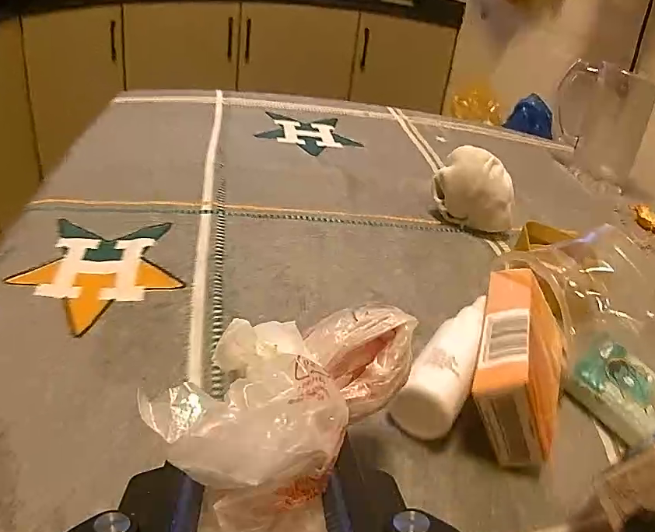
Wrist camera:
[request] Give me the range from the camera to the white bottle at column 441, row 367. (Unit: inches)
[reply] It's roughly 7.7 in from the lens.
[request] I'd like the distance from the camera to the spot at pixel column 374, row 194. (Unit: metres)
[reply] The camera is 0.378 m from the spot at pixel column 374, row 194.
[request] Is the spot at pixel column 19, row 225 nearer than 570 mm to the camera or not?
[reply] Yes.
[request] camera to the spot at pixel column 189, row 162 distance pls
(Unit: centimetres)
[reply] 37.1 cm from the camera.
